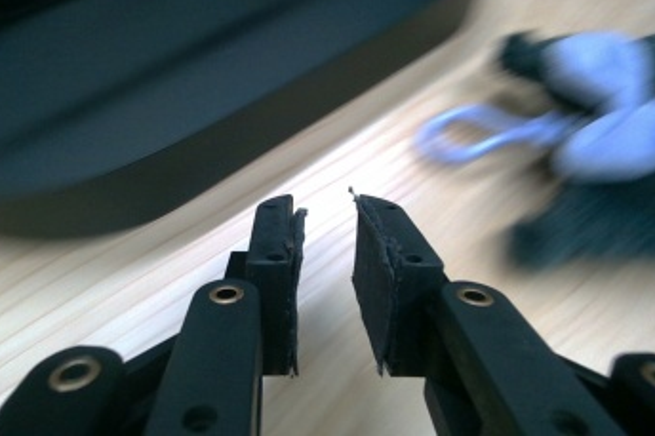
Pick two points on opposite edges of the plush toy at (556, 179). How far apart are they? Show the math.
Physical span ≈ 7.4 cm
Edge pixels: (551, 39), (559, 264)
Span in the image = sqrt((559 - 551)^2 + (264 - 39)^2) = 225 px
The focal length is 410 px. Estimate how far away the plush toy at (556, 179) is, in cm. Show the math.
Distance = focal length * physical span / span in the image = 410 * 7.4 / 225 = 13.5 cm
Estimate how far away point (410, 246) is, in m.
0.076
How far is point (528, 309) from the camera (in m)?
0.124
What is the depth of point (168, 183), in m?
0.132
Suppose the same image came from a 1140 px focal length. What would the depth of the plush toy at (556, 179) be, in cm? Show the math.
Distance = focal length * physical span / span in the image = 1140 * 7.4 / 225 = 37.5 cm
